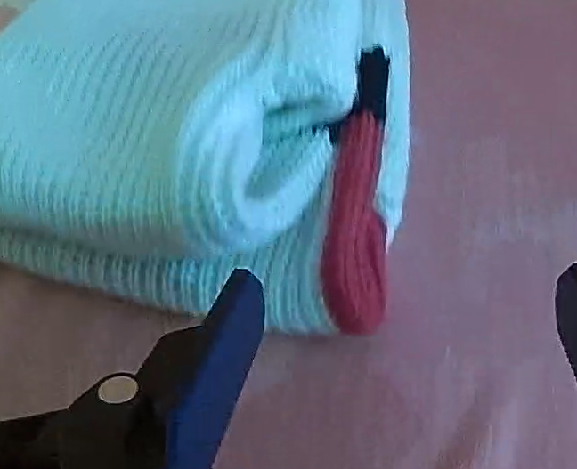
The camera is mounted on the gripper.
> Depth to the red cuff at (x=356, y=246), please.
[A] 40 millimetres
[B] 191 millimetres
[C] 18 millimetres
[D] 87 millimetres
[B]
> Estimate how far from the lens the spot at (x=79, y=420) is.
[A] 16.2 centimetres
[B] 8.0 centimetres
[B]
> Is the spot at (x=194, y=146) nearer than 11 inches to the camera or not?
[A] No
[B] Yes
[B]
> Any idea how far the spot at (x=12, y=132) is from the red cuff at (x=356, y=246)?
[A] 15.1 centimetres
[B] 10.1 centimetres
[A]
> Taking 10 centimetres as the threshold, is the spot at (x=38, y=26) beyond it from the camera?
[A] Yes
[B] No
[A]
